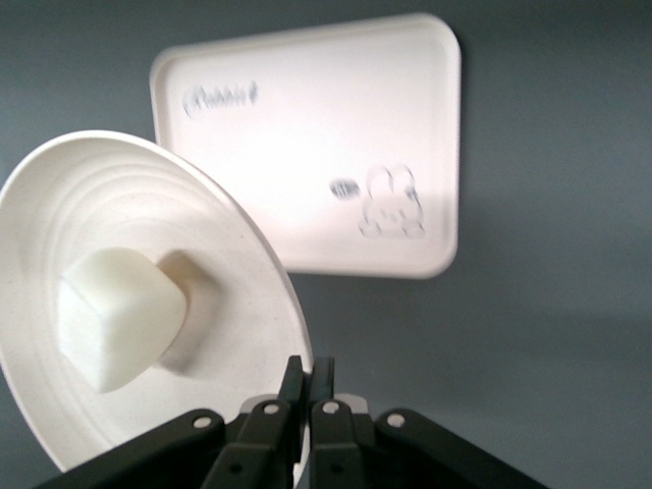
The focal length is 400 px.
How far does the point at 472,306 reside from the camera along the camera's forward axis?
1.213ft

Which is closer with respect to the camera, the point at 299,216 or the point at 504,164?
the point at 504,164

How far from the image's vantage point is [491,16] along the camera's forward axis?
0.321 m

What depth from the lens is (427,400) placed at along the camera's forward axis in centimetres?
40.1

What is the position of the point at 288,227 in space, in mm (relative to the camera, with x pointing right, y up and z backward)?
(-41, 19, -405)

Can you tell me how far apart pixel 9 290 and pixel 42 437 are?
3.07 inches

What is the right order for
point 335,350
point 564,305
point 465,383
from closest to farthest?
1. point 564,305
2. point 465,383
3. point 335,350

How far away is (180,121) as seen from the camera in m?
0.416

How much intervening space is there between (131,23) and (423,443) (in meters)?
0.483

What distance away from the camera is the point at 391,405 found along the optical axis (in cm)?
41.3

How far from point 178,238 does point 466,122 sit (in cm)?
26.5

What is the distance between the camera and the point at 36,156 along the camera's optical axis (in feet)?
0.554

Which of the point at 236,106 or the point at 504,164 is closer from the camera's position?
the point at 504,164

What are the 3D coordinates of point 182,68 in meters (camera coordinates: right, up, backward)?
(-0.151, 0.183, -0.404)

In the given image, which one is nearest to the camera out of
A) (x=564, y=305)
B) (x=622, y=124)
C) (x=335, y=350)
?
(x=622, y=124)

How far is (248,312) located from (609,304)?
1.044ft

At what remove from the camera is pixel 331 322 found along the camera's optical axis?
0.414 meters

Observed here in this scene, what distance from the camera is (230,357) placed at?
0.195 meters

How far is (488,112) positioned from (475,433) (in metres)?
0.308

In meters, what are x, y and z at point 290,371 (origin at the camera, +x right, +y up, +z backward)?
(-0.014, -0.047, -0.147)

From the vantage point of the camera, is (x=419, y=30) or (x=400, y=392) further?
(x=400, y=392)

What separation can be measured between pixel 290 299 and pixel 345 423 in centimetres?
5.1

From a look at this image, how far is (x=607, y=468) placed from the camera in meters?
0.363
